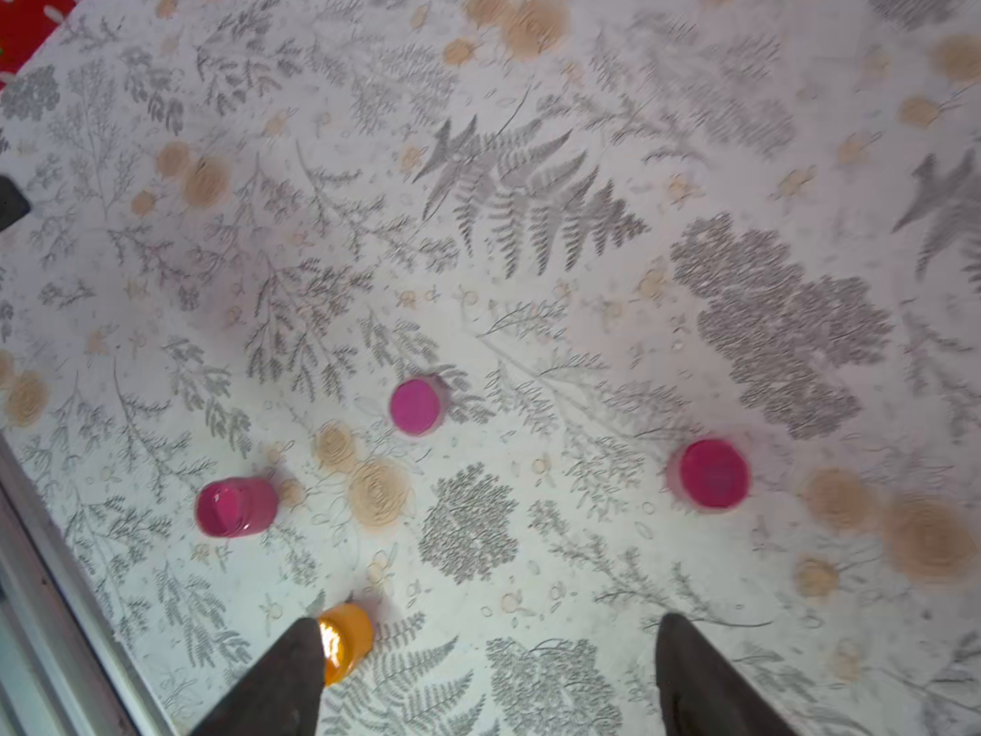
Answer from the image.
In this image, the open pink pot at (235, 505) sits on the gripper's left.
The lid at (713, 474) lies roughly 7 inches from the fingertips.
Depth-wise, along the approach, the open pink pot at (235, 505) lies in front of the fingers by 5 inches.
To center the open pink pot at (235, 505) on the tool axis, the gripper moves 6 inches left and 3 inches down.
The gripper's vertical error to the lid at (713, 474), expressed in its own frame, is 2 inches down.
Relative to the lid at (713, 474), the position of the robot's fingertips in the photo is lower.
